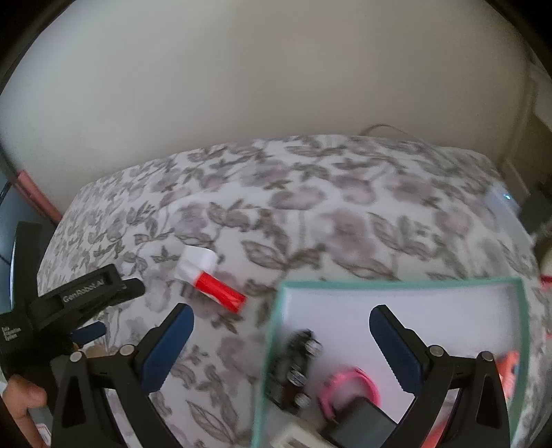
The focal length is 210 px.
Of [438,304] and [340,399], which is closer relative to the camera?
[340,399]

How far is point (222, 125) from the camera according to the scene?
0.380 m

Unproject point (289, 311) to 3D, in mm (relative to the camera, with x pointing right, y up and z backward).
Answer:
(9, -65, -197)

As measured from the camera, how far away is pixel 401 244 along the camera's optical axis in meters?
0.211

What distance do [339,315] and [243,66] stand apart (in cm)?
40.9

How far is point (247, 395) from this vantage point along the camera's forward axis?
0.163 metres

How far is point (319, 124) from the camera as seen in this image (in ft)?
1.156

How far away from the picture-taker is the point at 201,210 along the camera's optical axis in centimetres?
29.5

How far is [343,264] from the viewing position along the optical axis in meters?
0.215

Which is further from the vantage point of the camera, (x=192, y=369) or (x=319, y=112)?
(x=319, y=112)

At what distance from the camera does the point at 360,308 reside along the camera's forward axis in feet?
0.605

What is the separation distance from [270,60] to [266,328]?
1.312ft

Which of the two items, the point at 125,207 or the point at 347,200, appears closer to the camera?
the point at 347,200

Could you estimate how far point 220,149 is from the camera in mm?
376

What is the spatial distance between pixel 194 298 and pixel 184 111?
15.08 inches

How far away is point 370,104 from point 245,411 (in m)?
0.476

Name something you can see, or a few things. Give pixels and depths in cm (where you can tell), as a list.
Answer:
- teal-rimmed tray (273,331): 16.5 cm
- pink ring (348,386)
- toy car (295,365): 14.1 cm
- black block (358,424)

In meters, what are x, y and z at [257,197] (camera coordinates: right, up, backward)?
(-0.030, 0.062, -0.286)
